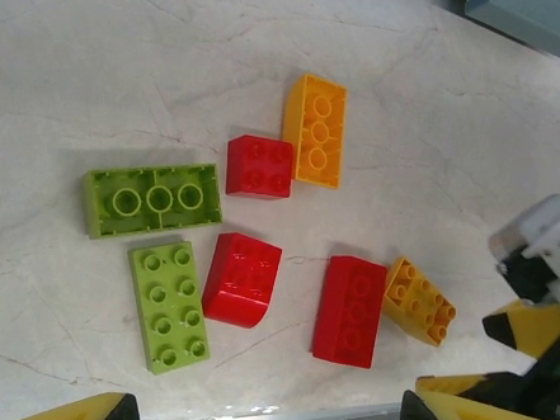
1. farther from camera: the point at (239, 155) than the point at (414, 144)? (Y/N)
N
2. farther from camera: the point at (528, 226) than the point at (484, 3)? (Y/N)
N
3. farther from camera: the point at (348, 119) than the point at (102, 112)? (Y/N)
Y
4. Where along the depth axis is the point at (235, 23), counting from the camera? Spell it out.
thirty centimetres
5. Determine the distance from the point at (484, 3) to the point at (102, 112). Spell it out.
twenty-eight centimetres
